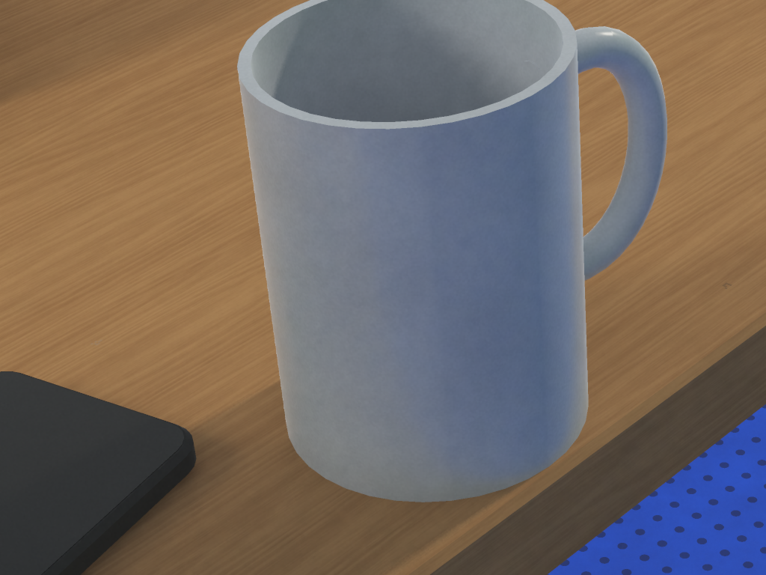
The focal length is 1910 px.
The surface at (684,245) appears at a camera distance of 533 mm.
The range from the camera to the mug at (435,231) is 408 mm.
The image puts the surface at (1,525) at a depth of 440 mm.
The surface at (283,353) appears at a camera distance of 452 mm.
